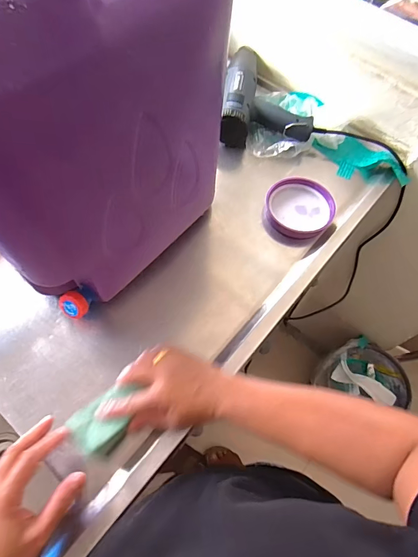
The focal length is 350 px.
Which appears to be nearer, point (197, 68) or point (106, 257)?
point (197, 68)

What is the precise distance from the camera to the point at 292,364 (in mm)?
1385

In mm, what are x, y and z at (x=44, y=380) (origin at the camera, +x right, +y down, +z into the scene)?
(-224, 139, 479)

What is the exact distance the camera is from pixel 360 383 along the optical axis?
1052mm

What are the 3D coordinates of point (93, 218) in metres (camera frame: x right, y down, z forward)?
(-0.118, -0.062, 0.360)

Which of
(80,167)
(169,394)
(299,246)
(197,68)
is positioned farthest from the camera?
(299,246)

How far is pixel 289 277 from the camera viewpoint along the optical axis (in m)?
0.550

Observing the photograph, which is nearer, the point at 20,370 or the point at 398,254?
the point at 20,370

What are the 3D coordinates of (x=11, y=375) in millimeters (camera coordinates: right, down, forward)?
(-268, 131, 478)

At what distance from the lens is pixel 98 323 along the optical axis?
527 mm

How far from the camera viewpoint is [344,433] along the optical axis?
1.098 ft

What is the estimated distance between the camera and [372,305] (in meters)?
1.042

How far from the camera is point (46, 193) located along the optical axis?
30.0cm

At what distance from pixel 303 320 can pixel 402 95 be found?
0.945 meters

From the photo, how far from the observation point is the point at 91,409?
0.436 m

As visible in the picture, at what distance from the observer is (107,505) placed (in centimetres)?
41.1

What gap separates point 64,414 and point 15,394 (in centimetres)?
7.3

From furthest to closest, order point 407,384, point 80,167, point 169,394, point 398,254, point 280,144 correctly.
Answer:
point 407,384 > point 398,254 > point 280,144 > point 169,394 > point 80,167

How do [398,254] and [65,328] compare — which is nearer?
[65,328]

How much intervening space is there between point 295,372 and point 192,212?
1.035m

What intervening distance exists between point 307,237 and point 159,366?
0.338 metres

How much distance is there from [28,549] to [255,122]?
2.338 feet

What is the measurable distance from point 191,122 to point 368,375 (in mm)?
987
